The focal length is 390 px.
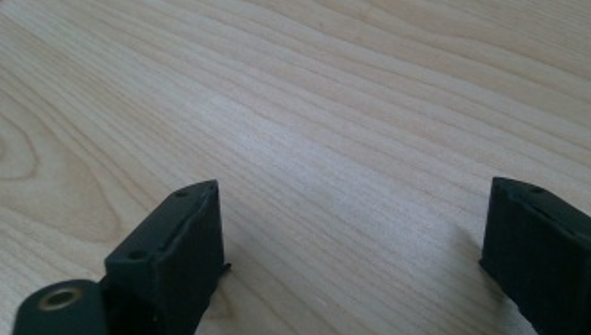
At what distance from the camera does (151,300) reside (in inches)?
2.42

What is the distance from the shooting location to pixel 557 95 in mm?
128

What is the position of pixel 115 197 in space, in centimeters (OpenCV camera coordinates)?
(-5.2, 0.9, 11.7)

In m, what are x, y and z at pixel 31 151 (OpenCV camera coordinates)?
(-0.083, -0.005, 0.128)

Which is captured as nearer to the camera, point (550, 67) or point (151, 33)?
point (550, 67)

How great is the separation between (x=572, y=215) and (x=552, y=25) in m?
0.11

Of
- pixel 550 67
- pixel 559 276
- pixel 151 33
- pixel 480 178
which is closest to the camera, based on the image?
pixel 559 276

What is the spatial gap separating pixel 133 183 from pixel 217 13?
0.260 ft

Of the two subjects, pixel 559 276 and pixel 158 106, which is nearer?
pixel 559 276

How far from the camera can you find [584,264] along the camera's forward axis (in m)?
0.06

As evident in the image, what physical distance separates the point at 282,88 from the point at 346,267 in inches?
2.61

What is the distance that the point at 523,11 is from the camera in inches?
5.92

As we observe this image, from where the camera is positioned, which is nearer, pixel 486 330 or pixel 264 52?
pixel 486 330

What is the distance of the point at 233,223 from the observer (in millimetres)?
111

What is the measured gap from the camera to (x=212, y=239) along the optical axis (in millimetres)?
83

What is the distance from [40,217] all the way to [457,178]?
0.12m

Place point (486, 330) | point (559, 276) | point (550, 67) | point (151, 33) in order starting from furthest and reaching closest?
1. point (151, 33)
2. point (550, 67)
3. point (486, 330)
4. point (559, 276)

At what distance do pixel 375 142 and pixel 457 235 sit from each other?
3.8cm

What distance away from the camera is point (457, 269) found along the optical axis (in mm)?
100

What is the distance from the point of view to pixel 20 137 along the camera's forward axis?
13.2cm

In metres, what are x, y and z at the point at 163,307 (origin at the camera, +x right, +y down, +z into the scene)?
(-0.021, 0.022, 0.062)

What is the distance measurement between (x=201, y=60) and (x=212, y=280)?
0.287 feet

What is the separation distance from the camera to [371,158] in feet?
0.39
